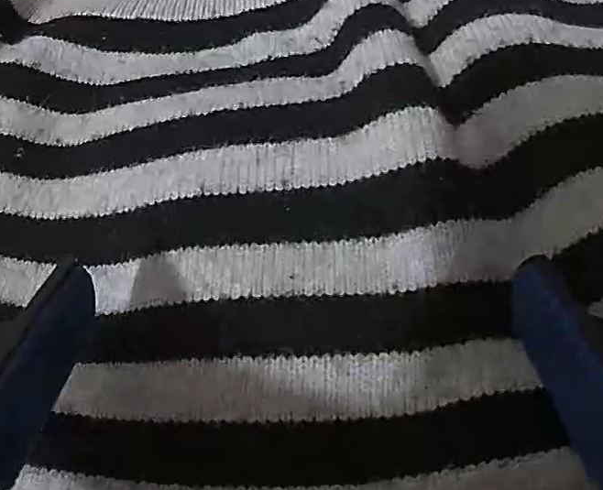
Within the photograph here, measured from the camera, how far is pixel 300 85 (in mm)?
159

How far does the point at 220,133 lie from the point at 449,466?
0.347ft

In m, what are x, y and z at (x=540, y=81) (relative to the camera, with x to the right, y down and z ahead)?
(0.062, -0.040, 0.133)

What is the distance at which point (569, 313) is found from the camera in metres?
0.093

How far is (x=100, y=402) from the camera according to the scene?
0.122 m

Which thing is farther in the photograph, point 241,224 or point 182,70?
point 182,70

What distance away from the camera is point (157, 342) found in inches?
5.09

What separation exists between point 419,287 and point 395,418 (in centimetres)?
3.0

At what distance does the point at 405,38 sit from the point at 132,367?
113mm

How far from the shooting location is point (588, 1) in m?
0.162

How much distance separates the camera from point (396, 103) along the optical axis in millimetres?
140

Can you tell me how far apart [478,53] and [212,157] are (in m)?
0.079

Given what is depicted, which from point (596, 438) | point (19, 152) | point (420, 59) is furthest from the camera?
point (19, 152)

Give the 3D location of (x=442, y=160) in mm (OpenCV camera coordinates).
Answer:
(34, -20, 132)

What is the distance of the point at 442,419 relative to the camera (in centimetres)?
10.7

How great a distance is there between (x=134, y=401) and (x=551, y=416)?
8.8cm

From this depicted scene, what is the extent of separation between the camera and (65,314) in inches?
4.15

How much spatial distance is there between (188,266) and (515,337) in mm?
78

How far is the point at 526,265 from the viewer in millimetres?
109

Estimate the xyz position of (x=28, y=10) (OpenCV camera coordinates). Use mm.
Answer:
(-110, -88, 191)

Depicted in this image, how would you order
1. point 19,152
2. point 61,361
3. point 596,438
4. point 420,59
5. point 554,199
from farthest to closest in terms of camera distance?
point 19,152
point 420,59
point 554,199
point 61,361
point 596,438

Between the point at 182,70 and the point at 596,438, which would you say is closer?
the point at 596,438

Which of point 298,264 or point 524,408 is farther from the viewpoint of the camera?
point 298,264
